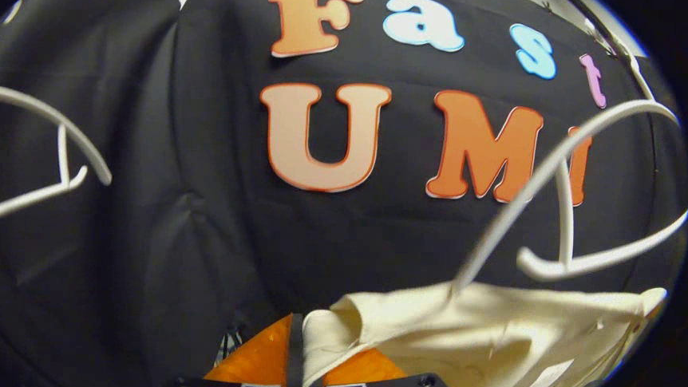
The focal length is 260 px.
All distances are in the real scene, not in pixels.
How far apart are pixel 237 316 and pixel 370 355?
859mm

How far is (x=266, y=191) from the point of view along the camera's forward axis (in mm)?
680

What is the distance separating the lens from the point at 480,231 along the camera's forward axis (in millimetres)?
687

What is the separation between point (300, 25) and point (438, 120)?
1.600ft

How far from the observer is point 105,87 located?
12.61 inches

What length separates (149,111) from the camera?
18.79 inches

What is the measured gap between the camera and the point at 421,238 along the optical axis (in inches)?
28.17

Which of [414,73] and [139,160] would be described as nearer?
[139,160]

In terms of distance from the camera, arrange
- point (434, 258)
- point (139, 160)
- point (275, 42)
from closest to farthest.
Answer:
1. point (139, 160)
2. point (275, 42)
3. point (434, 258)

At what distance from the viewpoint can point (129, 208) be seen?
1.454ft

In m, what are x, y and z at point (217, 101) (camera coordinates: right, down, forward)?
(-0.344, -0.298, 0.608)

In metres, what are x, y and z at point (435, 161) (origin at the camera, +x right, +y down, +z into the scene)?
(0.242, -0.094, 0.636)

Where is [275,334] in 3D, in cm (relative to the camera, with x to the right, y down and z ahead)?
(-3.1, 8.0, 10.5)

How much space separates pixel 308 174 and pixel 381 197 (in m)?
0.203

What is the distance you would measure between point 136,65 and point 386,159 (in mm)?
722

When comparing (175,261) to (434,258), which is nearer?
(175,261)

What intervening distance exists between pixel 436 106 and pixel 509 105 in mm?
246

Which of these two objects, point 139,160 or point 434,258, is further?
point 434,258

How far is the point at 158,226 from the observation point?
0.523 m

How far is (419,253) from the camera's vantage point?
732mm

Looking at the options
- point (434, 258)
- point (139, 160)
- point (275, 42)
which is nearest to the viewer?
point (139, 160)

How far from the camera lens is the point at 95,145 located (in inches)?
12.57

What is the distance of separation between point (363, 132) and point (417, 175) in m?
0.189
